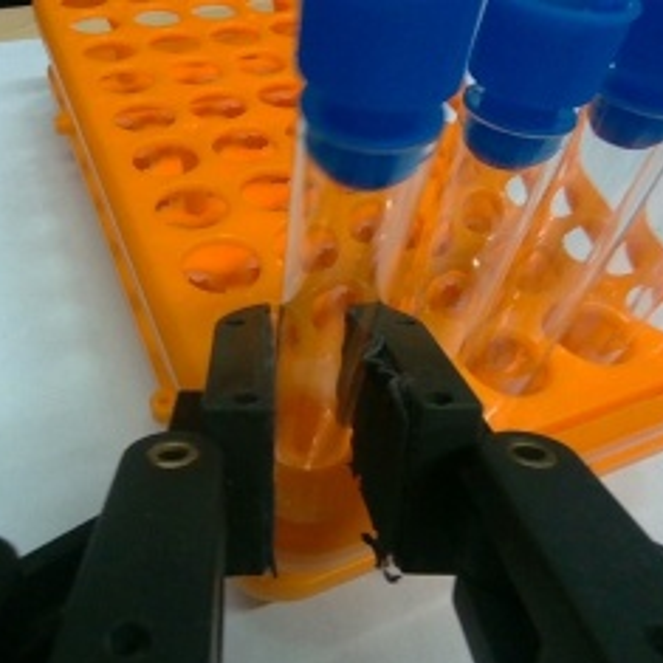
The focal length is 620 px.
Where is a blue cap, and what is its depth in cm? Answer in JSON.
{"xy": [382, 49], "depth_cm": 5.3}
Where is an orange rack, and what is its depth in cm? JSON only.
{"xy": [176, 83], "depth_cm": 19.4}
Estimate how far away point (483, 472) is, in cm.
6.9
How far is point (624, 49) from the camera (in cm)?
7.7
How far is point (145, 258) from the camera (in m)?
0.142
